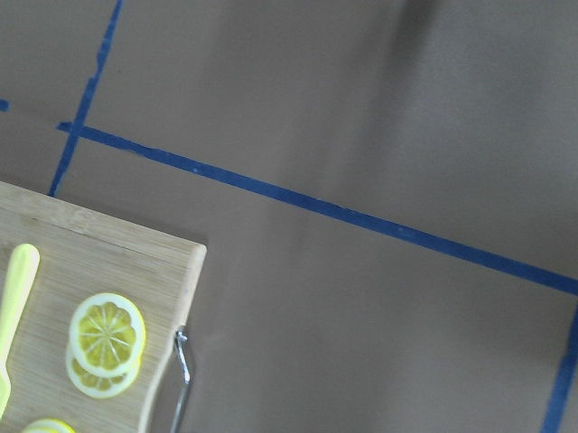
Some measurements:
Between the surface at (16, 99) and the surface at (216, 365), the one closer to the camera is the surface at (216, 365).
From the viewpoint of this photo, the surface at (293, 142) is 318 mm away.
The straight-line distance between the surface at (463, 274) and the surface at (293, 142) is 155 mm.
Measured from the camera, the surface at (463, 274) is 289 mm away.
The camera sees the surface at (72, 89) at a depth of 354 mm.
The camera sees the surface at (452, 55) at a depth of 303 mm.
